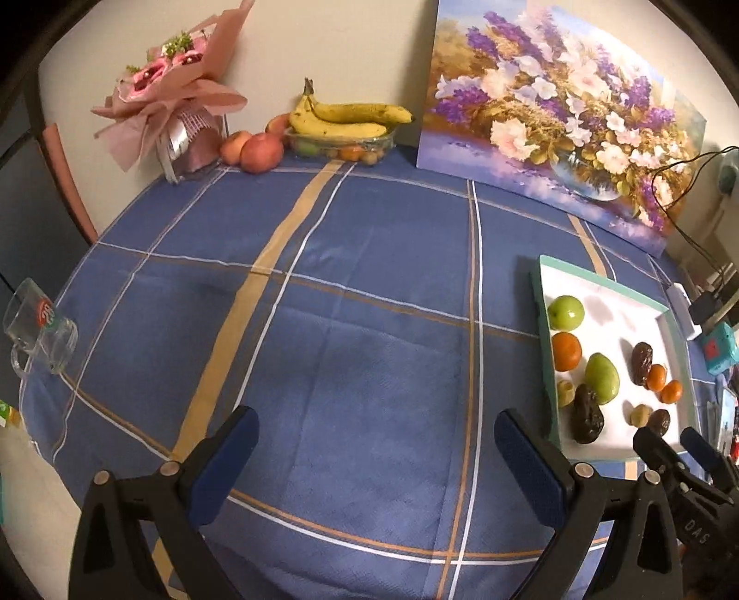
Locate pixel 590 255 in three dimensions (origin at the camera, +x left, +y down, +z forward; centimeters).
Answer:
(-33.7, -10.7, 33.5)

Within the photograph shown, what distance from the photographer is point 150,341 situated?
231 millimetres

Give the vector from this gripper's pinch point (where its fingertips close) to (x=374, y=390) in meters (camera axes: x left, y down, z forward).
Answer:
(-0.001, 0.019, 0.094)

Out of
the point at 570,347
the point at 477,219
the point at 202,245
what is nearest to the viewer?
the point at 570,347

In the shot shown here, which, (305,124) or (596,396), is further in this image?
(305,124)

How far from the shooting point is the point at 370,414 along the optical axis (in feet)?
0.702

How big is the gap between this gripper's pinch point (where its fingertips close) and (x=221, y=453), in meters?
0.075

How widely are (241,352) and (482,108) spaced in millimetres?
473

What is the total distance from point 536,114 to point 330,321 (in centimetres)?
45.0

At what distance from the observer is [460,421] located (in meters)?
0.214

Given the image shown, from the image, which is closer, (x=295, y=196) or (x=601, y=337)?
(x=601, y=337)

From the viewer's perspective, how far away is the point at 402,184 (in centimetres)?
38.8

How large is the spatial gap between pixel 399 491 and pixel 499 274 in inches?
9.82

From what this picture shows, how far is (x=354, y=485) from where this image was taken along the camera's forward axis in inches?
7.21

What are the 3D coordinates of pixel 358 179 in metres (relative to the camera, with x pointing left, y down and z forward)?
(0.023, -0.219, 0.389)

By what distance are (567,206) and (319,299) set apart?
1.528ft

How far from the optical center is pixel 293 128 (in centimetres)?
38.0

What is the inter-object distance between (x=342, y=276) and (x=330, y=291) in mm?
23

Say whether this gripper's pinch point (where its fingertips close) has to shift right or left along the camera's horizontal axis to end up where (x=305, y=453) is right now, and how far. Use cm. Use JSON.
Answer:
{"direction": "left", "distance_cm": 5.1}

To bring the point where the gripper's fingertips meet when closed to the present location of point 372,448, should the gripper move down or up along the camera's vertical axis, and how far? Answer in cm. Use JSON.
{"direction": "down", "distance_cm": 5.9}

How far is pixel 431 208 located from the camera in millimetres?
356

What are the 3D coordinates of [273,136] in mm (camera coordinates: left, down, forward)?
(169, -316, 379)

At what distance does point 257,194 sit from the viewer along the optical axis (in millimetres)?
366

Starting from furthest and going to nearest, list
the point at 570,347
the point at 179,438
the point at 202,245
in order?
the point at 202,245
the point at 570,347
the point at 179,438

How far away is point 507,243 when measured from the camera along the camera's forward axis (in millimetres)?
331

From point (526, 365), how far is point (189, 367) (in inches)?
12.56

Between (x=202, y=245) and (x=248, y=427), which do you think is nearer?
(x=248, y=427)
